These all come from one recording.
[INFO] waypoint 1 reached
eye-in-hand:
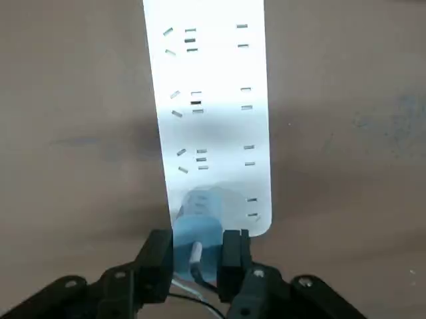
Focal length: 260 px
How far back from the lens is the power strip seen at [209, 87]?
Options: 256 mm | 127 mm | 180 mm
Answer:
180 mm
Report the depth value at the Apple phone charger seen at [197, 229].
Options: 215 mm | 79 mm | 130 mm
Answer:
130 mm
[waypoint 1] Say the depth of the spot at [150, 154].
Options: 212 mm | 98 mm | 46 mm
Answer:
212 mm
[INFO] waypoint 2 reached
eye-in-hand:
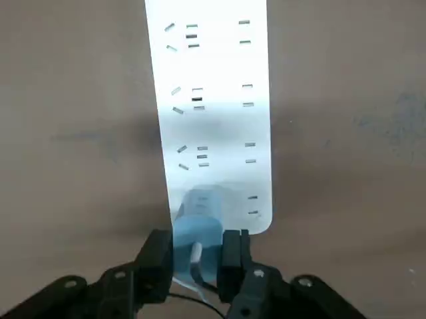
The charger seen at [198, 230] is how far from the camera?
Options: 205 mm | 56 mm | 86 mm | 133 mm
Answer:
133 mm
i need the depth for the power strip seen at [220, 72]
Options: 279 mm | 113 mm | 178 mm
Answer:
178 mm
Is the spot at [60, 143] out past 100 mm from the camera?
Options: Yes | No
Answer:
Yes
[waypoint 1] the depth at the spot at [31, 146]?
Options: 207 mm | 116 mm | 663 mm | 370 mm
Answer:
207 mm
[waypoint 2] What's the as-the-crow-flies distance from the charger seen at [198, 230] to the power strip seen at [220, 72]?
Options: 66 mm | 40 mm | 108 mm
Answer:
108 mm
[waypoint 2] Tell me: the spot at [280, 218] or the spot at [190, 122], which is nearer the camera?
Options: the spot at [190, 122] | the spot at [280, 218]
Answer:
the spot at [190, 122]
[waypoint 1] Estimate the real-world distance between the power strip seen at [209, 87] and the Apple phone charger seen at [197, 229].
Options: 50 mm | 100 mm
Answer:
100 mm
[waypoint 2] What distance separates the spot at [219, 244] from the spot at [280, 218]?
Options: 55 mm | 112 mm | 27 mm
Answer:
112 mm
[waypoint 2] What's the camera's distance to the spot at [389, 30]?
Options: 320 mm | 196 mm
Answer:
196 mm
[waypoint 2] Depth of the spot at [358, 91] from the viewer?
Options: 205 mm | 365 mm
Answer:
205 mm
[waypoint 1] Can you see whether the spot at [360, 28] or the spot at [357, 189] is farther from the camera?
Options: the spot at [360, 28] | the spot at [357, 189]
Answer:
the spot at [357, 189]
